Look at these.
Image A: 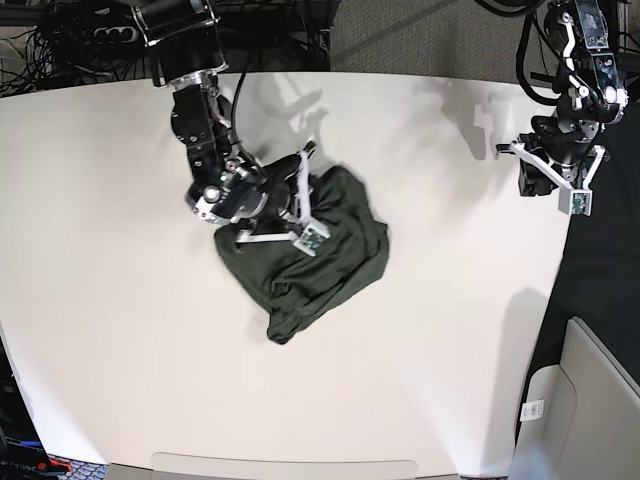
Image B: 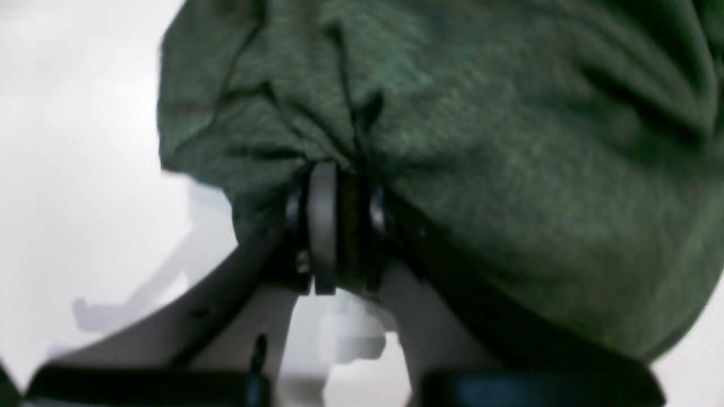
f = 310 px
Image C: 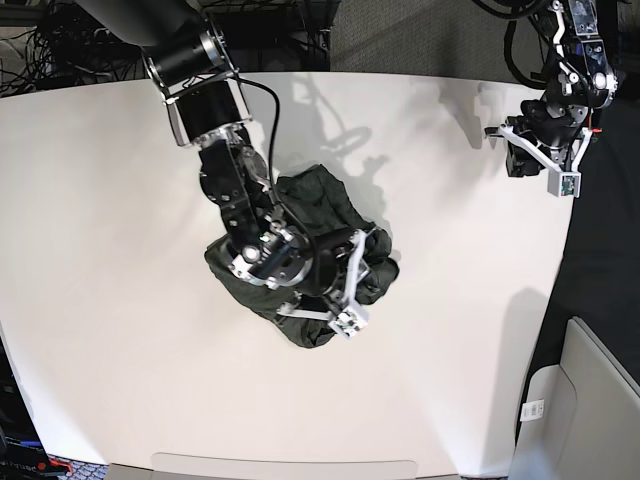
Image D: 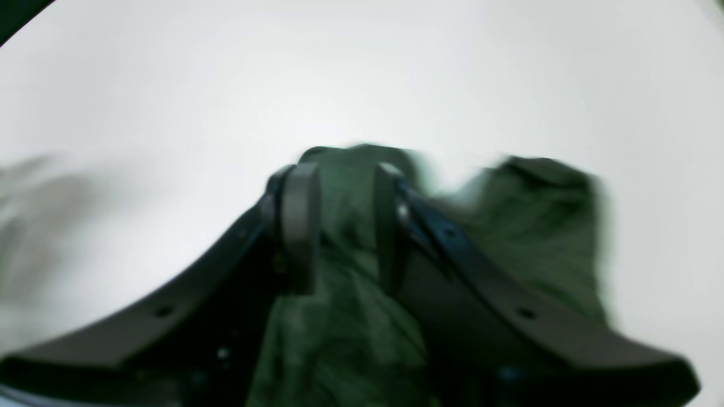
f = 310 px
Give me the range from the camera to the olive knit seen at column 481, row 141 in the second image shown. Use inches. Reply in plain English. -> 4.3 inches.
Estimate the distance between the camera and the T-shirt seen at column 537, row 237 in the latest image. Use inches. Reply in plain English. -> Maybe 7.4 inches.
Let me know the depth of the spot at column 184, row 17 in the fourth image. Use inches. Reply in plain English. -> Its depth is about 8.9 inches.
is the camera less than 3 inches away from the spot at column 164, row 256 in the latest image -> No.
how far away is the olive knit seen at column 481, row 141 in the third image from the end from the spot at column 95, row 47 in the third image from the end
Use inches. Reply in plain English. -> Somewhere around 6.0 inches.
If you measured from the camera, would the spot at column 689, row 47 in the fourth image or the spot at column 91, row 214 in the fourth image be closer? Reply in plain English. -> The closer one is the spot at column 91, row 214 in the fourth image.
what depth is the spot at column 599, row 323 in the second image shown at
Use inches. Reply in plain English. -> Roughly 4.5 inches.
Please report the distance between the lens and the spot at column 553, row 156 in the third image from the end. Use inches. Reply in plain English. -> 4.5 inches or so.
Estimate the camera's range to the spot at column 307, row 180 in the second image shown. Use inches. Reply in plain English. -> About 3.8 inches from the camera.
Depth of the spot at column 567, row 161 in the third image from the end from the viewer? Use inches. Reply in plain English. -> Roughly 4.5 inches.
